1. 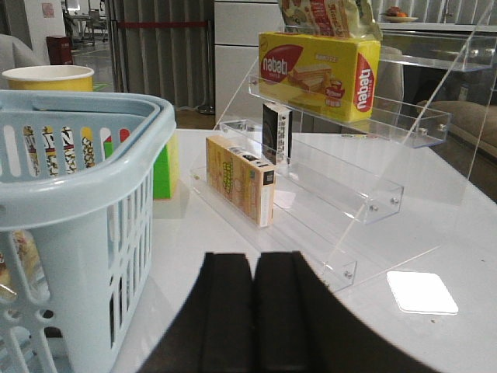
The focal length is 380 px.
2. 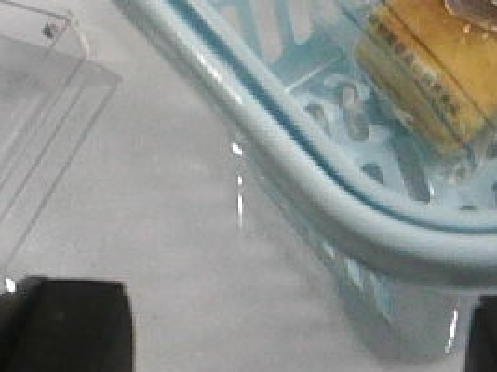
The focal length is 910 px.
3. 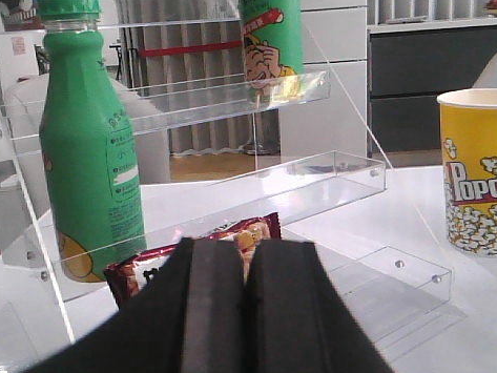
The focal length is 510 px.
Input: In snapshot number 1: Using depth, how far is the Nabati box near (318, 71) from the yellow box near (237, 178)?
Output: 17.3 cm.
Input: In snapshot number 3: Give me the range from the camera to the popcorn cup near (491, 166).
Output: 55.6 cm.
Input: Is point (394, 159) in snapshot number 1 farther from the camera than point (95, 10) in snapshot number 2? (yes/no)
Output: No.
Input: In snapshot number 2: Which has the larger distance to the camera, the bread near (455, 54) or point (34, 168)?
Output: Point (34, 168).
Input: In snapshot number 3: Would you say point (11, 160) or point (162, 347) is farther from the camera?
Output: Point (11, 160).
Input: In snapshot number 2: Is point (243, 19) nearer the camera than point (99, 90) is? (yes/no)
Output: Yes.
